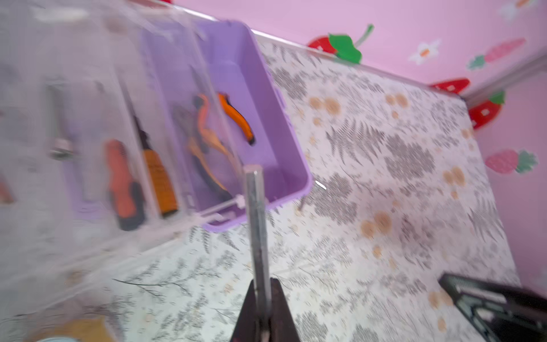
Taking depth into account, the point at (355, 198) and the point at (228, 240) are 24 cm apart.
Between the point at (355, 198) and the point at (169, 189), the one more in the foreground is the point at (169, 189).
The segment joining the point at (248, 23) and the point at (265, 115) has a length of 22 cm.
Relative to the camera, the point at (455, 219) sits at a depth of 43 cm.
